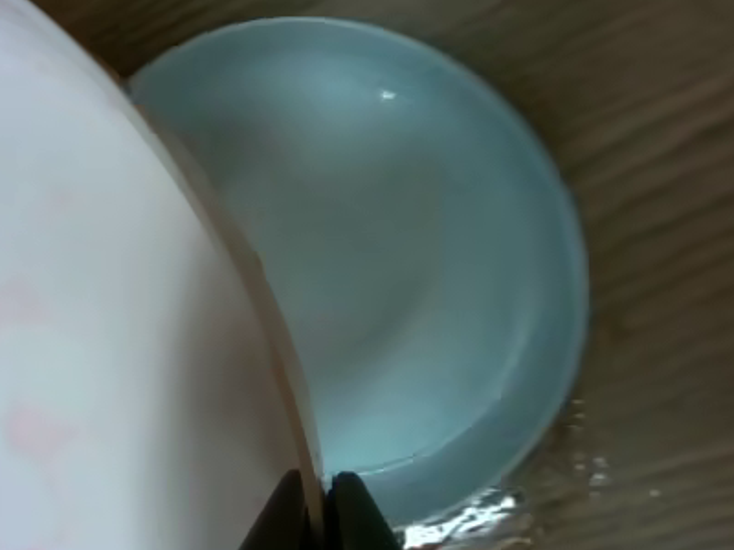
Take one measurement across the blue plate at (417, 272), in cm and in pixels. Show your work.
Real size ~ 17.6 cm
Edges: (286, 18), (515, 465)
Apparent size = sqrt((515 - 286)**2 + (465 - 18)**2) = 502 px
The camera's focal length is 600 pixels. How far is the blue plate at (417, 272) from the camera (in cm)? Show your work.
Depth = focal length * real size / apparent size = 600 * 17.6 / 502 = 21.0 cm
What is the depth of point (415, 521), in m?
0.241
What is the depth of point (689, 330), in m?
0.206
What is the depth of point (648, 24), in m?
0.180
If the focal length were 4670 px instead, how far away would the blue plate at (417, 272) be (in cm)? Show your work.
Depth = focal length * real size / apparent size = 4670 * 17.6 / 502 = 163.7 cm
